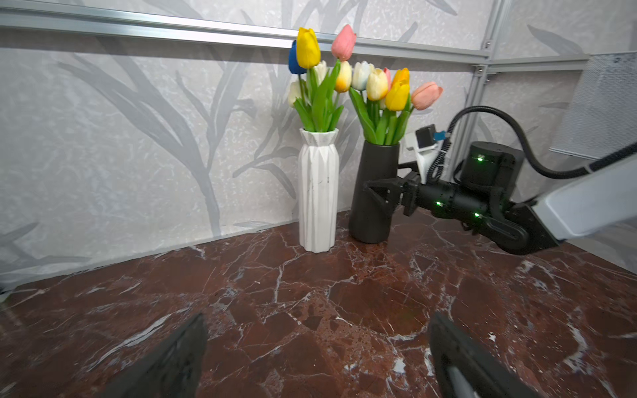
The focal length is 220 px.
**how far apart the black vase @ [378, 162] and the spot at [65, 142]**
56 centimeters

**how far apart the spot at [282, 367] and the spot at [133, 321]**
24 centimeters

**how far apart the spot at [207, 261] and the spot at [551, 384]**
56 centimeters

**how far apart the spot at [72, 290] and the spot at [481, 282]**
75 centimeters

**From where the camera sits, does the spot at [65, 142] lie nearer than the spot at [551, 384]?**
no

